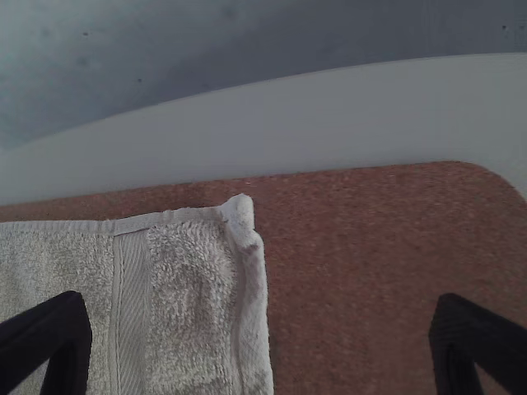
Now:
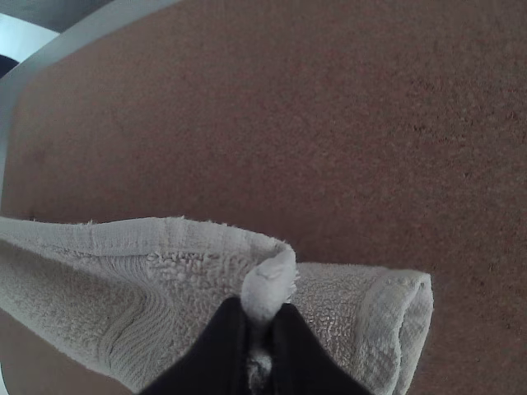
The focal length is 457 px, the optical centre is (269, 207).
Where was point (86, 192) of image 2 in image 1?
out of view
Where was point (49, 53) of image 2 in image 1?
out of view
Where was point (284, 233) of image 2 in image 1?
out of view
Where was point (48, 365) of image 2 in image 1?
out of view
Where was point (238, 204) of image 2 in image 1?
out of view
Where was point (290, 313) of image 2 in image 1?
on the gripper
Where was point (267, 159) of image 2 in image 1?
out of view
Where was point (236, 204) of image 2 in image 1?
out of view
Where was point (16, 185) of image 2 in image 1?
out of view
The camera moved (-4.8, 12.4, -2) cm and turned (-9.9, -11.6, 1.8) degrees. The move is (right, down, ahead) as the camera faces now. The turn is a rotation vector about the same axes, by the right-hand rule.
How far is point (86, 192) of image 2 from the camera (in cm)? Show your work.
Same point in image 1: out of view, so can't triangulate
Depth ≈ 36.5 cm
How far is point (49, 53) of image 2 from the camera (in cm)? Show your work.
Same point in image 1: out of view, so can't triangulate
Depth ≈ 46.8 cm
